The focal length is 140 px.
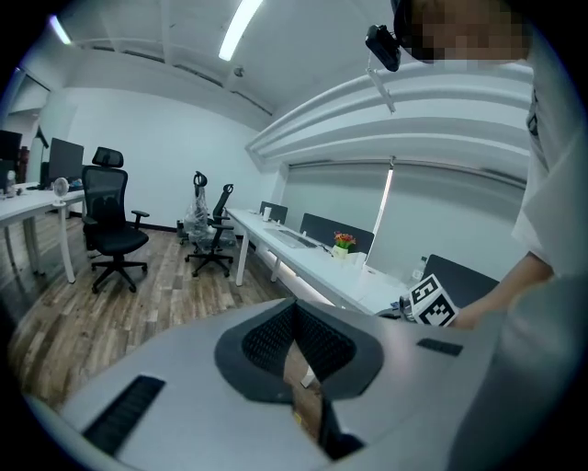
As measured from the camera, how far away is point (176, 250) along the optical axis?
5.680 ft

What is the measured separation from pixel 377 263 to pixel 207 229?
6.104 ft

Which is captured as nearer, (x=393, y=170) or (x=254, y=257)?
(x=393, y=170)

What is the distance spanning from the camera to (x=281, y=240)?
1029mm

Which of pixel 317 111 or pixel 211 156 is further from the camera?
pixel 211 156

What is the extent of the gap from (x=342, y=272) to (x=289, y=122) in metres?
2.571

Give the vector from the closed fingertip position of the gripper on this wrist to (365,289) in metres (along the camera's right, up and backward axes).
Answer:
(0.316, -0.205, -0.463)

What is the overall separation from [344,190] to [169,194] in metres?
2.949

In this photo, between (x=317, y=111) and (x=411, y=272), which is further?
(x=317, y=111)

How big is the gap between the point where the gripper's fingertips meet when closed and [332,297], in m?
0.542

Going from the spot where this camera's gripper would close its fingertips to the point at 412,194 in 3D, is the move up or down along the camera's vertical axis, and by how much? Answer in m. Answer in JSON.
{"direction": "up", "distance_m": 0.391}

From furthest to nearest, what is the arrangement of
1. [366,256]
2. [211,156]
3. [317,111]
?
[211,156], [317,111], [366,256]

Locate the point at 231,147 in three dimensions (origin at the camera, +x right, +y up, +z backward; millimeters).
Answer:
(-1282, 1755, -2464)

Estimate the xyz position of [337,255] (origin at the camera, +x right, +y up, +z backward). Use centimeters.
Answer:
(32.3, -16.7, -100.8)

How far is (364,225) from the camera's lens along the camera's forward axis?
132.9 centimetres

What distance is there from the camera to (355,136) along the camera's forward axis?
1.275 m

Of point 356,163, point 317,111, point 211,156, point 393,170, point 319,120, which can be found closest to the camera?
point 393,170

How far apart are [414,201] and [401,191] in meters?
0.153

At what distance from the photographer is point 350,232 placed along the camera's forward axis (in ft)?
3.625

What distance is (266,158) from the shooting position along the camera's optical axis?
2.898 meters

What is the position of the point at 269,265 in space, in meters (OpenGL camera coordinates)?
(-0.411, -0.540, -2.262)

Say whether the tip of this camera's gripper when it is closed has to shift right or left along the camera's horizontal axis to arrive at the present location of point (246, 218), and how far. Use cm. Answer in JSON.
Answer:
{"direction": "left", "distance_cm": 60.0}

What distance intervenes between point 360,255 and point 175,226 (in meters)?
3.090

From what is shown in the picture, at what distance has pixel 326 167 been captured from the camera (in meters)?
1.801

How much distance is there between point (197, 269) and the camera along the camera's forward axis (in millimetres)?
1393

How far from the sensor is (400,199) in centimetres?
107.3

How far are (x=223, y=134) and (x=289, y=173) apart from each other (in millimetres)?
1604
